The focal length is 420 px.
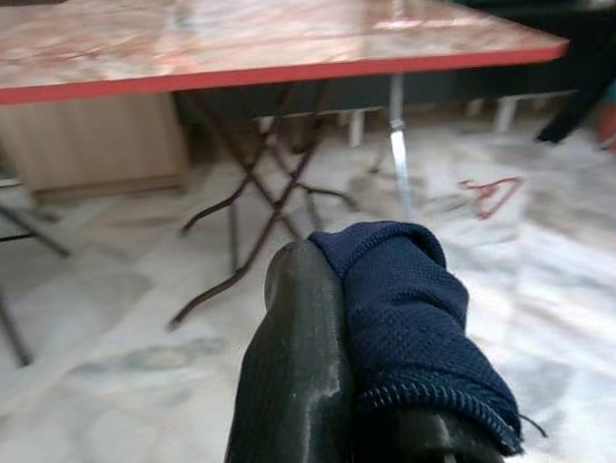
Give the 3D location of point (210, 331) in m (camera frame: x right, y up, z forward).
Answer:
(-0.253, -0.260, 1.072)

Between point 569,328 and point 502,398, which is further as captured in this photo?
point 569,328

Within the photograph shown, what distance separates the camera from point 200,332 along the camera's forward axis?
1070 millimetres

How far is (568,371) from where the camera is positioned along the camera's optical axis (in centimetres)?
96.3

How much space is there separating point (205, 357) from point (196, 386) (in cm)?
7.7

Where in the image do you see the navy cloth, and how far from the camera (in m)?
(407, 315), 0.068 m

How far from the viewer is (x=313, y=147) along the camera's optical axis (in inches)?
34.17

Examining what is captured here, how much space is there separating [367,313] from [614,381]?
116.5cm

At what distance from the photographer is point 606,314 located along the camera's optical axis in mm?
1090

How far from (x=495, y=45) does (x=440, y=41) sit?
0.076 meters

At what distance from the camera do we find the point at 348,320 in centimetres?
7.2

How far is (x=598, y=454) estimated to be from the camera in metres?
0.824

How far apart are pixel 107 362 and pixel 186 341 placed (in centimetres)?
19.1

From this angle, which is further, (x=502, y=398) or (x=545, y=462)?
(x=545, y=462)

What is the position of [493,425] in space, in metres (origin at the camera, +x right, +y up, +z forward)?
(0.030, -0.032, 0.067)

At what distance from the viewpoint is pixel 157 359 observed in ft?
3.291

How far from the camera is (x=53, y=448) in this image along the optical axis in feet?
2.767

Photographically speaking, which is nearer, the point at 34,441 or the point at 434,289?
the point at 434,289
